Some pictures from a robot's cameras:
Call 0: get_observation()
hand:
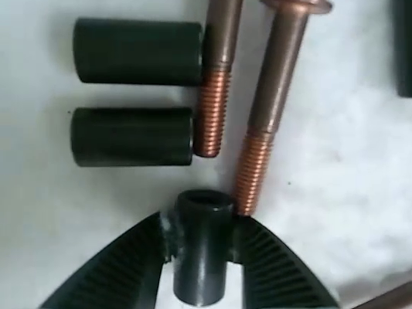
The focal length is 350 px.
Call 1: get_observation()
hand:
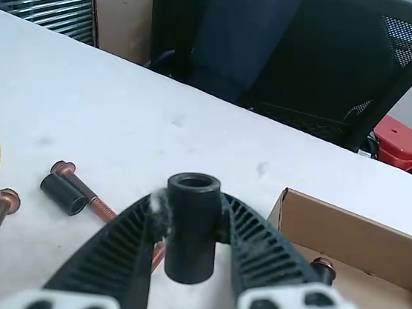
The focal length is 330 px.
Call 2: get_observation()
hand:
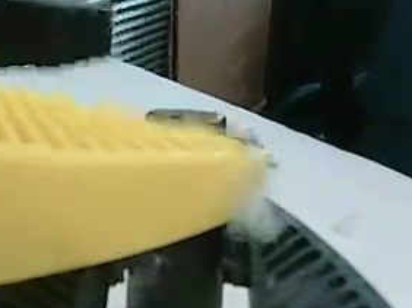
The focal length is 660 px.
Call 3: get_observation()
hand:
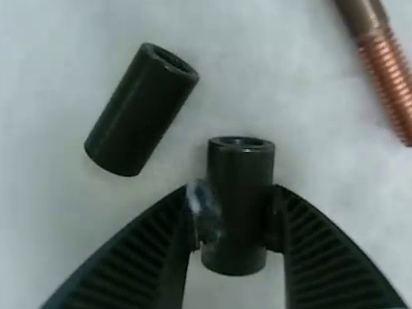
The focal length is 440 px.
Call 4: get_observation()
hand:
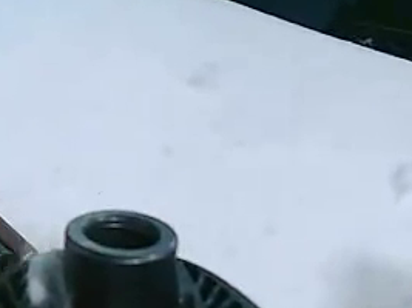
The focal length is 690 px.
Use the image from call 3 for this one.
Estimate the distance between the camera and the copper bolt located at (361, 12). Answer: 10.3 cm
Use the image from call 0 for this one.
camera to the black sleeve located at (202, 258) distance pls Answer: 10.3 cm
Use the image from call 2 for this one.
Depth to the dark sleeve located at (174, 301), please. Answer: 12.2 cm
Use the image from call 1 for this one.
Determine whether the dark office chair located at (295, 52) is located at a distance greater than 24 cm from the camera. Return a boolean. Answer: True
